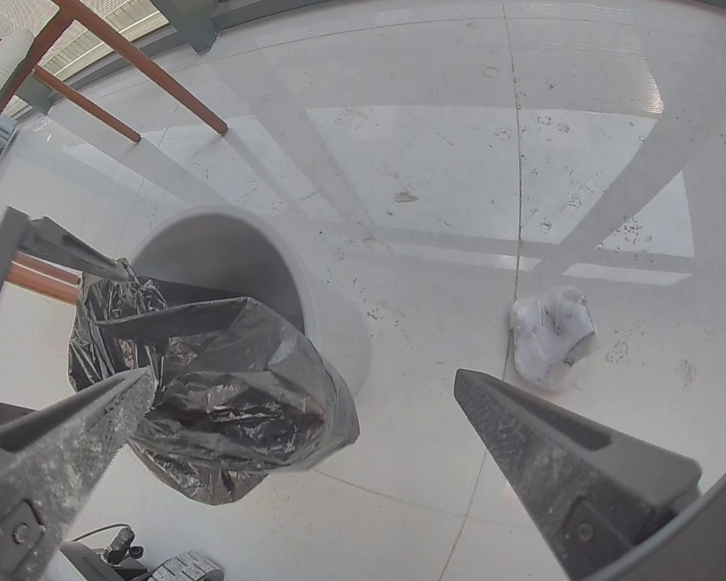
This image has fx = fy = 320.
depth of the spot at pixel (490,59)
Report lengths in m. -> 0.442 m
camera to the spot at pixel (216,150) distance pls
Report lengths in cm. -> 57.1 cm
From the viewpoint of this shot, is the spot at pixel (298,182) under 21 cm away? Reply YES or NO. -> NO
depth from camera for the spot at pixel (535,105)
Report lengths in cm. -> 41.2 cm
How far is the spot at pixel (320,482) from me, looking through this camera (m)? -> 0.409 m
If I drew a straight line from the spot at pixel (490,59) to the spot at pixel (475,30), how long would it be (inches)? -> 3.4 in
